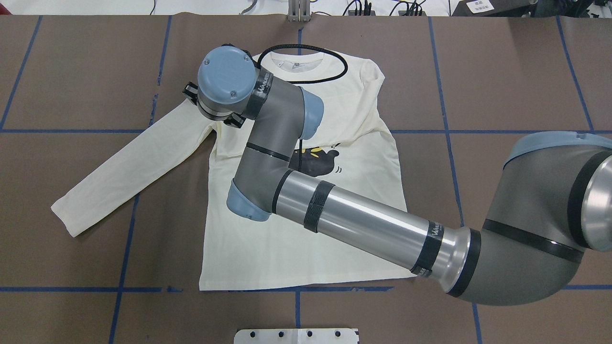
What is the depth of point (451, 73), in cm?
97.4
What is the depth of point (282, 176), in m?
0.50
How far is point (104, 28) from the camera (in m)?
1.02
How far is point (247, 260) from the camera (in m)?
0.78
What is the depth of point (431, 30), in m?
1.03
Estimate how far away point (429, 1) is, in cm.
120.7
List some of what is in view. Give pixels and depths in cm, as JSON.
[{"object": "black power adapter box", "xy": [487, 8], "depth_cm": 111.6}, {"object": "aluminium frame post", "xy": [299, 10], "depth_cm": 98.9}]
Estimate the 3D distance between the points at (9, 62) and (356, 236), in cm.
113.2
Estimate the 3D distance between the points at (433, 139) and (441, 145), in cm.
2.6
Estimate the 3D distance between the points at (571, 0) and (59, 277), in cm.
175.5
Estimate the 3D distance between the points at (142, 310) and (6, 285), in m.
0.32
